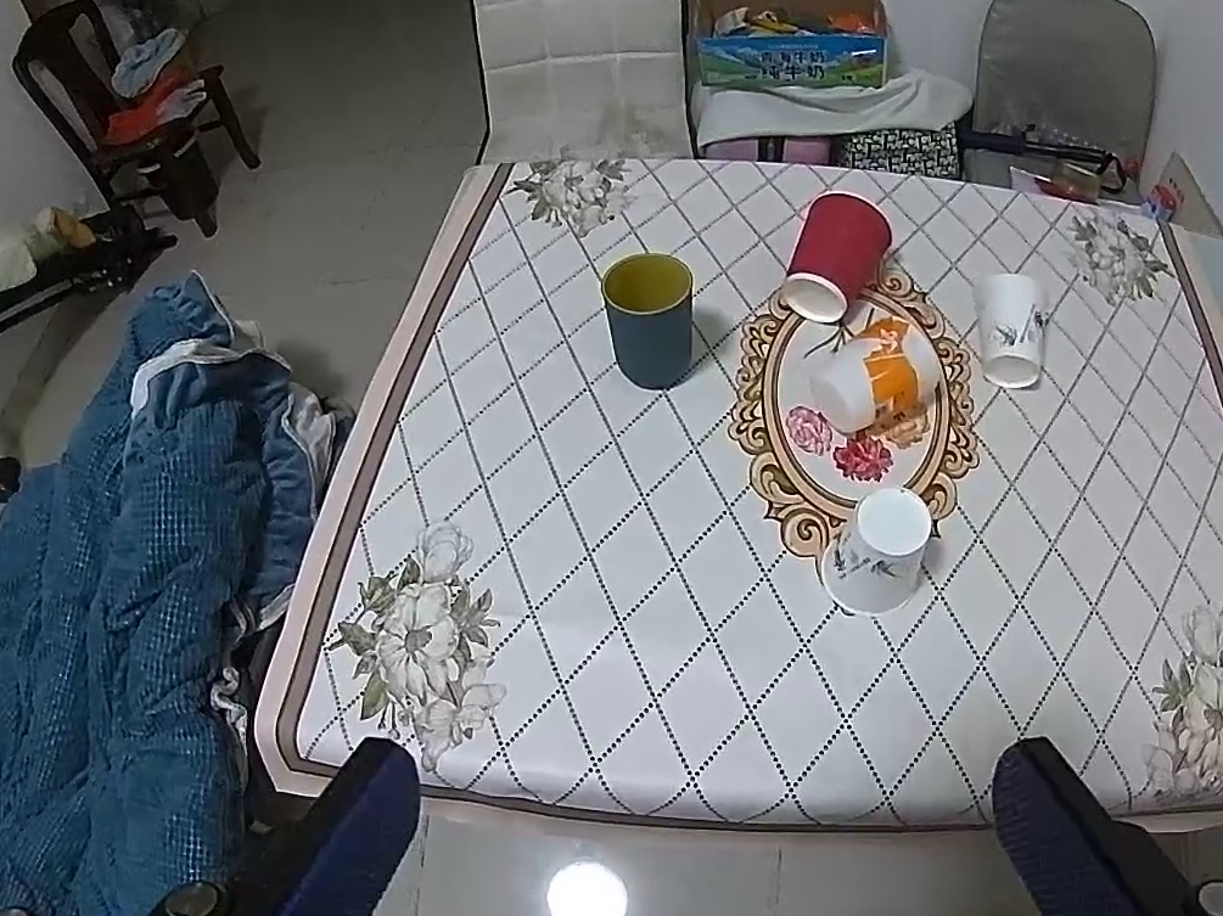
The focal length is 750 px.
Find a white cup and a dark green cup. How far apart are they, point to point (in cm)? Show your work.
White cup: at (869, 568), depth: about 50.1 cm
Dark green cup: at (646, 288), depth: about 59.2 cm
Gap across the image: about 27.6 cm
Depth gap = 59.2 - 50.1 = 9.1 cm
Distance = sqrt(gap across the image^2 + depth gap^2) = sqrt(27.6^2 + 9.1^2) = 29.1 cm
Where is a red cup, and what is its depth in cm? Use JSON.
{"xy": [842, 245], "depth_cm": 64.0}
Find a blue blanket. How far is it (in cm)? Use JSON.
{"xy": [91, 788], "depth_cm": 84.9}
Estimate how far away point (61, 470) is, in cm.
92.1
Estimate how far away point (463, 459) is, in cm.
61.9
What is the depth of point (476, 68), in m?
2.25
